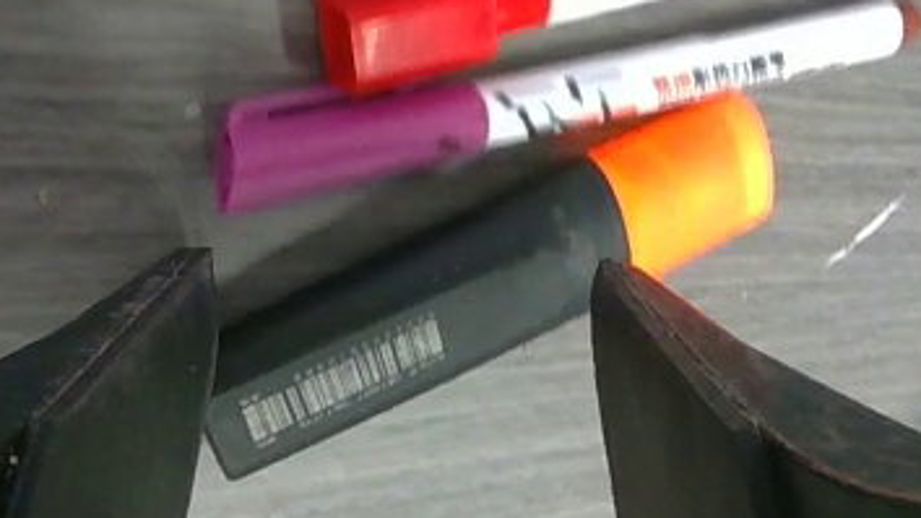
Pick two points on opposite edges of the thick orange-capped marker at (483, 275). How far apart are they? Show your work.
Real size ≈ 2.2 cm
Endpoints: (456, 219), (516, 343)
Apparent size = √((516 − 456)² + (343 − 219)²) = 138 px
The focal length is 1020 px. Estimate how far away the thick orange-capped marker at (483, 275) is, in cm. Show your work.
Depth = focal length × real size ÷ apparent size = 1020 × 2.2 ÷ 138 = 16.3 cm
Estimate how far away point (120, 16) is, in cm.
13.4
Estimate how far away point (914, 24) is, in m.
0.201
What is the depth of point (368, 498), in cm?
18.2
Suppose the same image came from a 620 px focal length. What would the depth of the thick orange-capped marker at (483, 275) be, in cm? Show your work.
Depth = focal length × real size ÷ apparent size = 620 × 2.2 ÷ 138 = 9.9 cm
